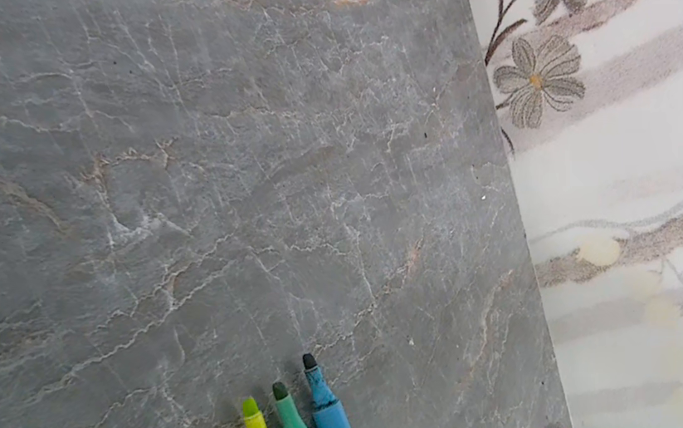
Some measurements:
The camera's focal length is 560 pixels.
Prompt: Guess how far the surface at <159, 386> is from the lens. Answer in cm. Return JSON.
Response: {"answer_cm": 21.5}

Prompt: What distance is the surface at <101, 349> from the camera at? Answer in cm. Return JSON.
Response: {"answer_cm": 20.3}

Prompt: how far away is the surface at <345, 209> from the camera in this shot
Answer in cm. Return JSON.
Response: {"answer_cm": 33.9}

